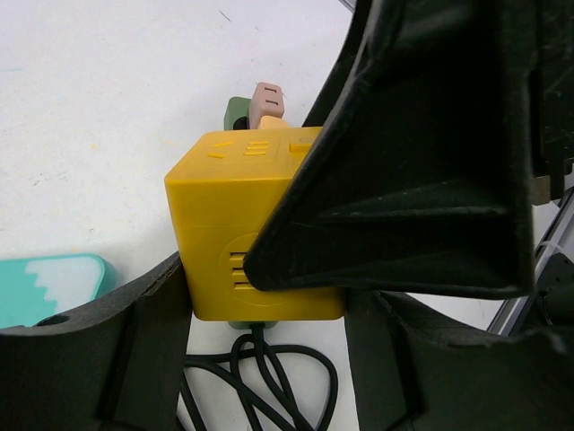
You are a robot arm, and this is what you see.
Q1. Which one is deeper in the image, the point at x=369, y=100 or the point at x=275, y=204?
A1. the point at x=275, y=204

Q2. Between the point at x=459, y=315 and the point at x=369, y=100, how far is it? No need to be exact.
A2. 37 cm

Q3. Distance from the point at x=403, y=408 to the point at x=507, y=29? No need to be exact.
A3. 7 cm

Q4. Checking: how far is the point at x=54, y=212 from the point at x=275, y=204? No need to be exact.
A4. 27 cm

